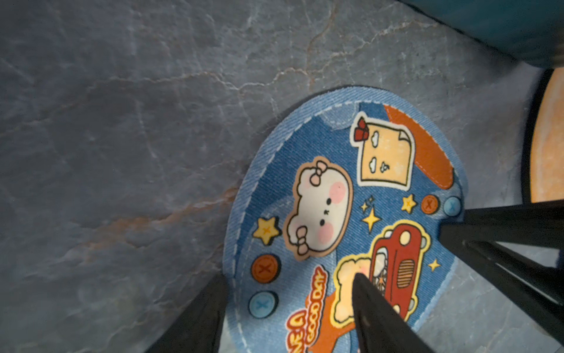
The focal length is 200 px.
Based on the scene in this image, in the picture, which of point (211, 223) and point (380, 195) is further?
point (380, 195)

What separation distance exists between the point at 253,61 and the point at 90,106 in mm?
67

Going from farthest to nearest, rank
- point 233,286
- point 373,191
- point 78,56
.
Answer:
point 373,191
point 233,286
point 78,56

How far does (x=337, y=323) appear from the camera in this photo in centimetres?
12.0

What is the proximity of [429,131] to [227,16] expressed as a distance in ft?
0.45

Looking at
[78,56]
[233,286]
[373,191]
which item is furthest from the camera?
[373,191]

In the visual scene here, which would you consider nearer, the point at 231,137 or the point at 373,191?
the point at 231,137

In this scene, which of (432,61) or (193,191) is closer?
(193,191)

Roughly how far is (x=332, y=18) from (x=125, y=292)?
15.9 centimetres

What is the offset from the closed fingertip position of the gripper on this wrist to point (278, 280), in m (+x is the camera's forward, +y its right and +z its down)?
(0.008, -0.003, 0.002)

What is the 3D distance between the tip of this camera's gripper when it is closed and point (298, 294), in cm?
1.9

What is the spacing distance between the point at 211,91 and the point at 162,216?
0.06 metres

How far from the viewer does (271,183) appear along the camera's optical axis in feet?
0.32

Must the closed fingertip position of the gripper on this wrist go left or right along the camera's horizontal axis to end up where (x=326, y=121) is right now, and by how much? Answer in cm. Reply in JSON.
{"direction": "right", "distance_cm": 2.3}

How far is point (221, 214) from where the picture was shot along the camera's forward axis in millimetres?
95

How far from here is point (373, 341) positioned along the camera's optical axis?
7.6 cm

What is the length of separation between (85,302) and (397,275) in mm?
165

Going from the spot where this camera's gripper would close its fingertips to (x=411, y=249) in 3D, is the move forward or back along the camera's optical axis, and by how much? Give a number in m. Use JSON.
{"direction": "forward", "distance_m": 0.038}

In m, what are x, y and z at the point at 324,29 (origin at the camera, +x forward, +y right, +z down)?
(0.106, 0.022, -0.072)

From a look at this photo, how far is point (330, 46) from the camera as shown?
10.8cm

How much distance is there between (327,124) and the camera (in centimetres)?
10.6

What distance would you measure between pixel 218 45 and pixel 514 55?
0.23m

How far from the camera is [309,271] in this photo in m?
0.11

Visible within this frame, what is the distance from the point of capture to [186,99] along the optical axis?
0.09m

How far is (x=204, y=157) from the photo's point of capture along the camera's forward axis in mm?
90

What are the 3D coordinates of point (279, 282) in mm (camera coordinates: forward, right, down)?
(104, -2, 53)

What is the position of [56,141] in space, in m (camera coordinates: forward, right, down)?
(0.072, -0.082, -0.011)
